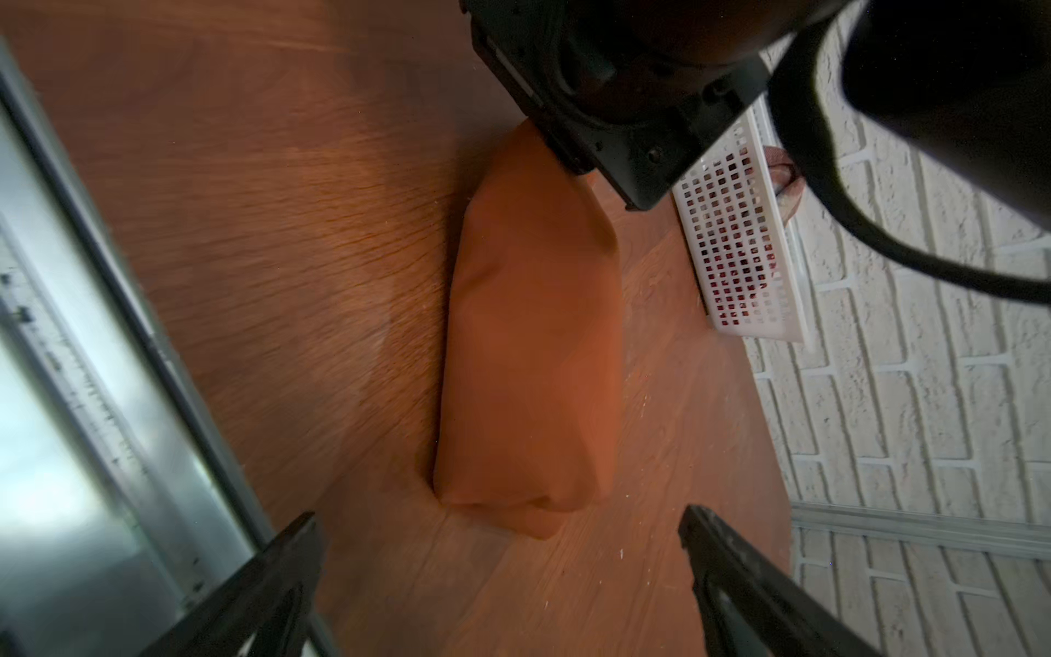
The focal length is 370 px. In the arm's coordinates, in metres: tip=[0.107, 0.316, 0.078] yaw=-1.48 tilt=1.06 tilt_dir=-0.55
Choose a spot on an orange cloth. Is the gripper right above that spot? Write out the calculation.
Orange cloth: at (531, 391)
Where the gripper would land: (380, 507)
Offset right in the image ≈ 0.035 m
Offset up in the image ≈ 0.041 m
Image right, in the arm's axes = (cos(yaw), sin(yaw)) = (cos(-1.48), sin(-1.48)) = (0.091, -0.996)
Image up, in the arm's axes = (-sin(yaw), cos(yaw)) = (0.996, 0.091)
Move = offset right × image right + offset up × image up = 0.035 × (0.091, -0.996) + 0.041 × (0.996, 0.091) = (0.044, -0.031) m
New position = tip + move = (0.107, 0.316) + (0.044, -0.031) = (0.151, 0.285) m
Length of the move = √(0.044² + (-0.031)²) = 0.054 m
Lined up (within 0.02 m)? 0.054 ≥ 0.02, so no
